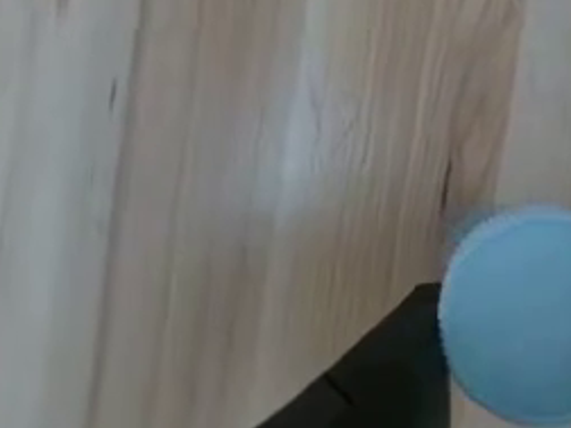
Input: Distance, point x=257, y=377 to the small blue-capped bottle at x=544, y=320? Answer in a sentence.
Output: From point x=257, y=377 to the small blue-capped bottle at x=544, y=320 it is 87 mm.
Input: Camera distance of the small blue-capped bottle at x=544, y=320? Answer in a sentence.
Output: The photo places the small blue-capped bottle at x=544, y=320 at a depth of 82 mm.
Input: Depth check: which is nearer the camera, point x=146, y=404 or point x=544, y=39? Answer in a sentence.
Output: In the depth comparison of point x=146, y=404 and point x=544, y=39, the closer one is point x=544, y=39.
